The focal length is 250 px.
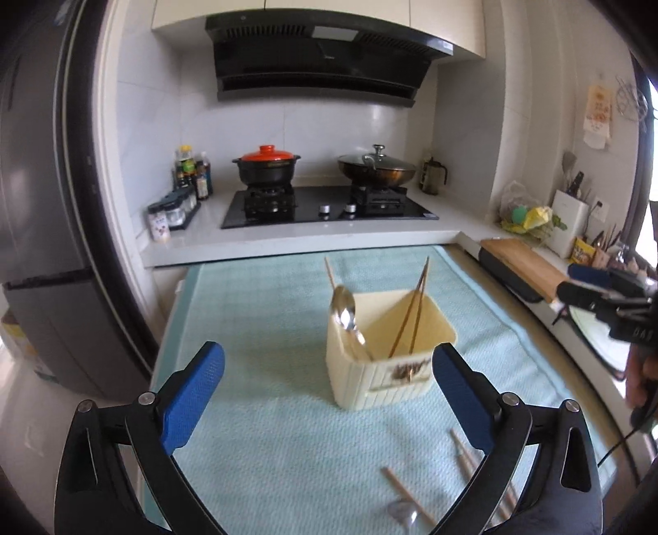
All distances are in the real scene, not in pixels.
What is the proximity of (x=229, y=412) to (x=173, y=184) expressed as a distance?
932mm

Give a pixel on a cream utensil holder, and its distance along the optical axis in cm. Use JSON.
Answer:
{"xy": [383, 352], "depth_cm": 41.8}

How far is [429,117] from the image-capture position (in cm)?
110.0

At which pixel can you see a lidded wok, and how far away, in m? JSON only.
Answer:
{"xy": [376, 168], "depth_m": 0.812}

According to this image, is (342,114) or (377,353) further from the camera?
(342,114)

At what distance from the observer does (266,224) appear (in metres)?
0.76

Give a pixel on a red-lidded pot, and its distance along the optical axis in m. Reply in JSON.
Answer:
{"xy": [267, 164], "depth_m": 0.785}

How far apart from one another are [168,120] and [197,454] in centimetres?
107.8

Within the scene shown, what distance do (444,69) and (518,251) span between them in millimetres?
1009

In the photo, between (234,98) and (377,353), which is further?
(234,98)

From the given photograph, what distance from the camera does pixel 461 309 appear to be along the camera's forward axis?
0.55 m

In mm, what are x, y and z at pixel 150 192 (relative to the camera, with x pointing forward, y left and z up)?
(664, 585, 266)

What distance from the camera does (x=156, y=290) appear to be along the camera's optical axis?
680 millimetres

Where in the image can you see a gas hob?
[329, 205]

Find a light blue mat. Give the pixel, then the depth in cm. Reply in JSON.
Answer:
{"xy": [263, 321], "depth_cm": 49.9}

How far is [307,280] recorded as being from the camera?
62.3 centimetres

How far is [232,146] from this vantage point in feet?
3.30

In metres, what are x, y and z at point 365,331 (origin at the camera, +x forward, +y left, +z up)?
(0.411, -0.064, -0.098)

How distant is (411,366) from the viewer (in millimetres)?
291

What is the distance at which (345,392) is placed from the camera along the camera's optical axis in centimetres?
32.1

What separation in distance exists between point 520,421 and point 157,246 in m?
0.82

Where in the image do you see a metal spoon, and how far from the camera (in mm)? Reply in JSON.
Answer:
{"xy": [346, 317], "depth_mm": 343}

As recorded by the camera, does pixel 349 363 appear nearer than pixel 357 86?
Yes
